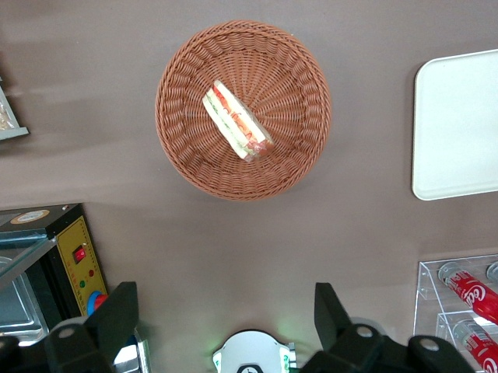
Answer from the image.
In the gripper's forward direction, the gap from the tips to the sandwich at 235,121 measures 12.8in.
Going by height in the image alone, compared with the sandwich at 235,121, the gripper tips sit lower.
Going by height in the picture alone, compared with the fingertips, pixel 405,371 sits lower.
